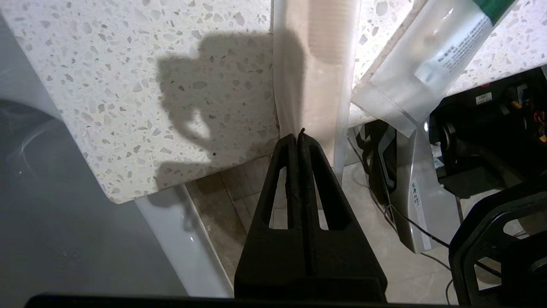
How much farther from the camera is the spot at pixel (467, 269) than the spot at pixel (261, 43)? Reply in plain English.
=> The spot at pixel (467, 269) is more remote from the camera than the spot at pixel (261, 43) by 6.0 cm.
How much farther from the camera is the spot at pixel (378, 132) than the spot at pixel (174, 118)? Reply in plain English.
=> The spot at pixel (378, 132) is more remote from the camera than the spot at pixel (174, 118) by 64.5 cm.
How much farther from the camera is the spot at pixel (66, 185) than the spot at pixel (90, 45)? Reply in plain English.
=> The spot at pixel (66, 185) is more remote from the camera than the spot at pixel (90, 45) by 70.4 cm.
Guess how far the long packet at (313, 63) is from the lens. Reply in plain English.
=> The estimated depth of the long packet at (313, 63) from the camera is 12.6 cm.
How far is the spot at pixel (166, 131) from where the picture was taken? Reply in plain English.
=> The estimated depth of the spot at pixel (166, 131) from the camera is 14.4 cm.
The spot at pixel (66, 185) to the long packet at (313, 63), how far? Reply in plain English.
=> The distance separating the spot at pixel (66, 185) and the long packet at (313, 63) is roughly 96.1 cm.
